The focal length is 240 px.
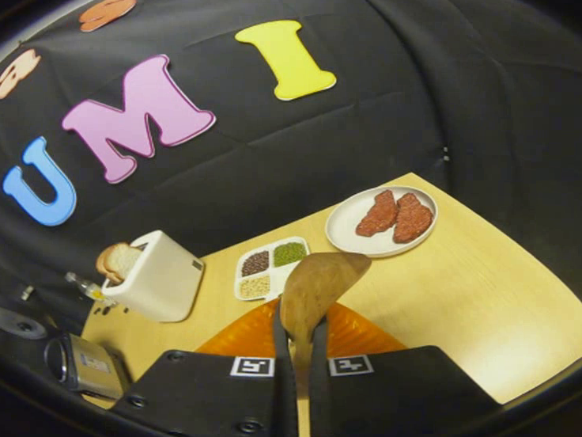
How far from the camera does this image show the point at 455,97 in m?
0.439

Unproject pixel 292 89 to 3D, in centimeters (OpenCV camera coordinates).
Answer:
(0.1, -31.5, 44.5)

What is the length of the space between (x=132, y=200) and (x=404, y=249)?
634 mm

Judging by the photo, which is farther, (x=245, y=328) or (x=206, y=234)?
(x=206, y=234)

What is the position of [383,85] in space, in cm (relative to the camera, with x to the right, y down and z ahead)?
(22.0, -36.6, 45.4)

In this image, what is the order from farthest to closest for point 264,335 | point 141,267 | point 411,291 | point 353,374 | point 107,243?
1. point 107,243
2. point 141,267
3. point 411,291
4. point 264,335
5. point 353,374

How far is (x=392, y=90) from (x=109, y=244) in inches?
37.99

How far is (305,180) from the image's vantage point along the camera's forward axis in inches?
22.80

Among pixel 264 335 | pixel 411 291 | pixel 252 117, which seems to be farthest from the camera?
pixel 252 117

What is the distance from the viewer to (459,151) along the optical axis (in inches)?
21.67

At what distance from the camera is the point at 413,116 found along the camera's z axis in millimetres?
515

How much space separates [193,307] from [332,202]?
447 mm

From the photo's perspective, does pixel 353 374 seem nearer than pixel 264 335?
Yes

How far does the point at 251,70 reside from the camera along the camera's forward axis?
1.312ft

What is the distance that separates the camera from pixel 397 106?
0.493 m

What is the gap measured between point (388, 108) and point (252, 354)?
24.16 inches

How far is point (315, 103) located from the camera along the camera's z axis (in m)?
0.469

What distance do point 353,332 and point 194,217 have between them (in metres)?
0.573

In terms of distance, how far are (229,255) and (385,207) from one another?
1.129 ft

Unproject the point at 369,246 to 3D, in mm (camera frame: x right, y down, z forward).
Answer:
(120, 49, 352)

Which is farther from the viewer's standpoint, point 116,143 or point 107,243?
point 107,243

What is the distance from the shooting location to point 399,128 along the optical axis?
20.91 inches

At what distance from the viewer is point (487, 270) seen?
0.214 metres
